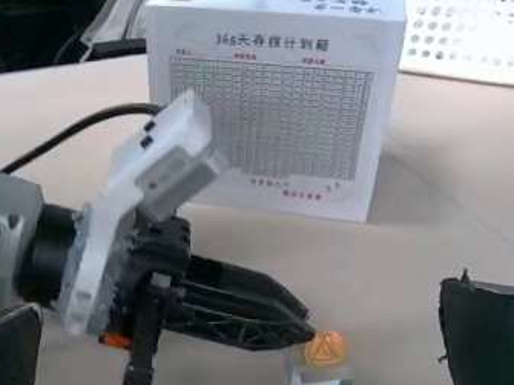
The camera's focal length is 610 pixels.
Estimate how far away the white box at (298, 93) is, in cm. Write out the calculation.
Real span: about 16.1 cm
Opposite edges: (151, 85), (390, 98)
Span in the image = sqrt((390 - 151)^2 + (98 - 85)^2) = 239 px
Distance = focal length * real span / span in the image = 610 * 16.1 / 239 = 41.1 cm
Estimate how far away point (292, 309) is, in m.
0.283
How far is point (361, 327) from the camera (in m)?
0.359
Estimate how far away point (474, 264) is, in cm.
40.5
